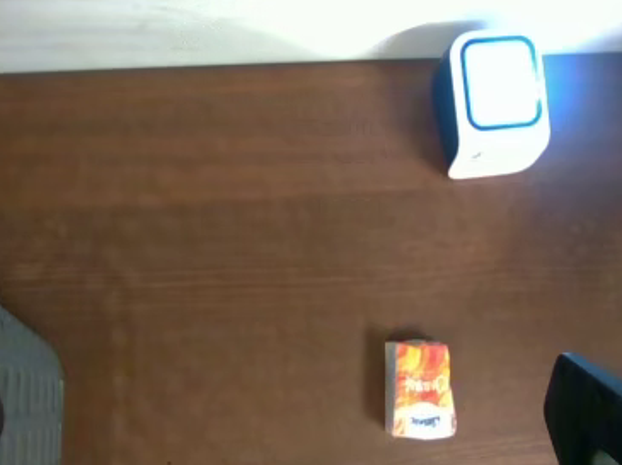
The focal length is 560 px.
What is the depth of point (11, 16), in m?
0.50
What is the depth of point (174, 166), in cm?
55.0
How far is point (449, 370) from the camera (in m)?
0.47
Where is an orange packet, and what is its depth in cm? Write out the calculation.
Location: (418, 360)
Endpoints: (420, 341), (420, 438)
Span in the image = 438 − 341 = 97 px
True span ≈ 7.8 cm
Depth = focal length × true span ÷ span in the image = 560 × 7.8 ÷ 97 = 45.0 cm
